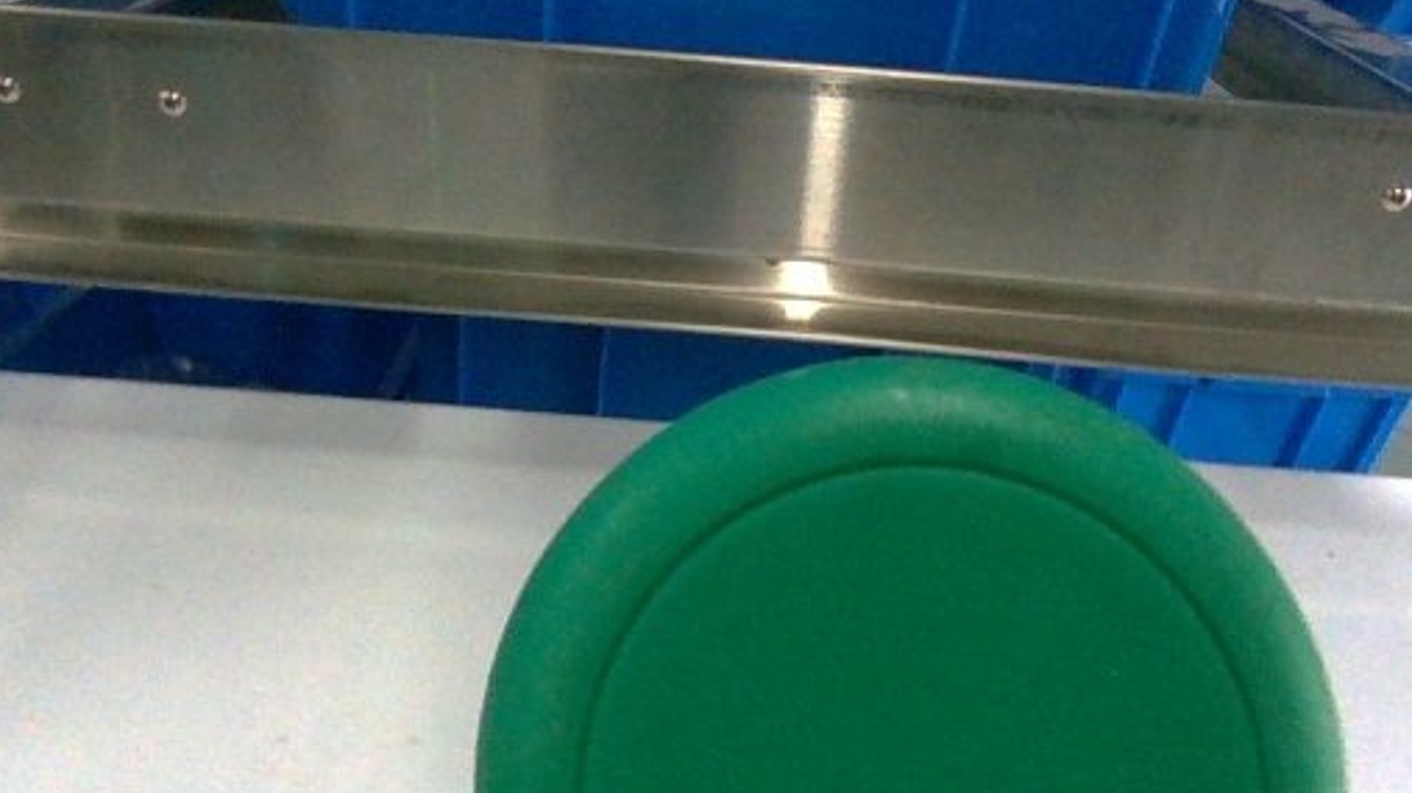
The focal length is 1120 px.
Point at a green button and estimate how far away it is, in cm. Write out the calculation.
Pixel: (909, 741)
Edges: (480, 740), (1340, 740)
Span in pixels = 1340 - 480 = 860 px
Physical span ≈ 5.1 cm
Depth = focal length · physical span / span in pixels = 1120 · 5.1 / 860 = 6.6 cm
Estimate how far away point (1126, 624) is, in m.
0.063
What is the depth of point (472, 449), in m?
0.469
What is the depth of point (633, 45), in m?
0.370
